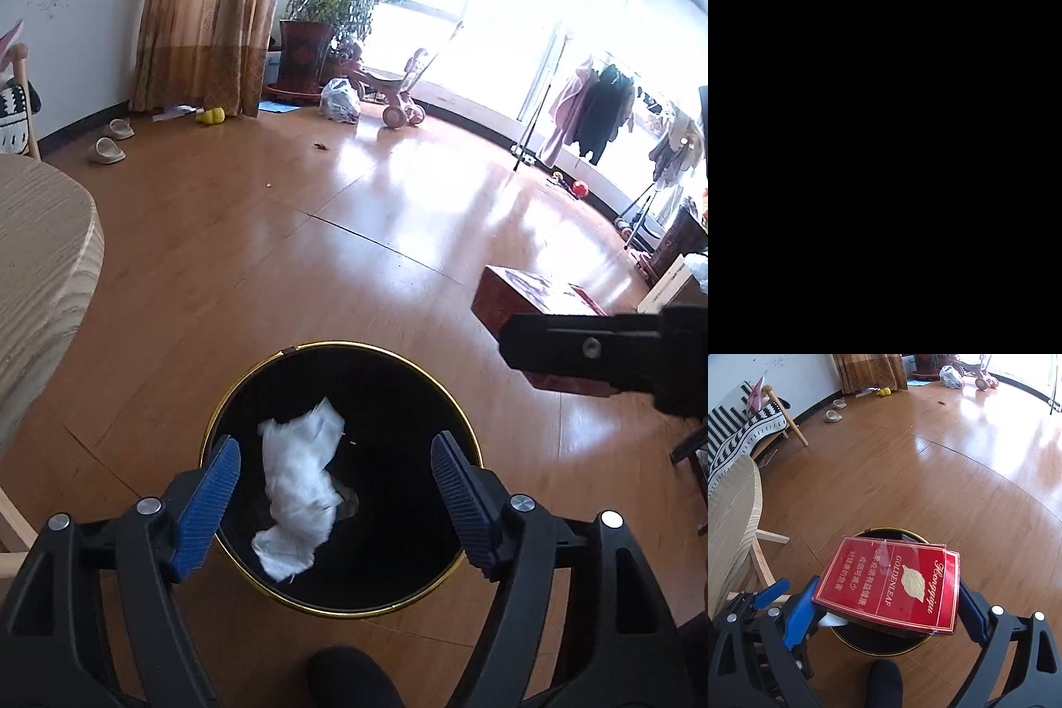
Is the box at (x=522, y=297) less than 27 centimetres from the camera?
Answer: yes
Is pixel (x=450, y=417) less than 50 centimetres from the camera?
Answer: yes
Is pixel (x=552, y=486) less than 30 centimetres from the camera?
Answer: no
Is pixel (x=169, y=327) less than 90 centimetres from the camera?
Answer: yes
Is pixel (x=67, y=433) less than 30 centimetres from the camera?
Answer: no
